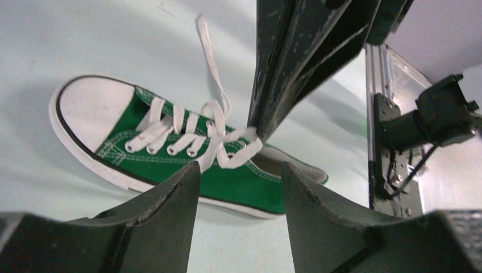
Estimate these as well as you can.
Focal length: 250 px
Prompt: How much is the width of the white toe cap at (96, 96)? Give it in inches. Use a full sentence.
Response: The white toe cap at (96, 96) has a width of 2.0 inches.

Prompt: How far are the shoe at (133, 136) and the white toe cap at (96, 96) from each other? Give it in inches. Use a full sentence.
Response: In the real scene, the shoe at (133, 136) and the white toe cap at (96, 96) are separated by 1.8 inches, point to point.

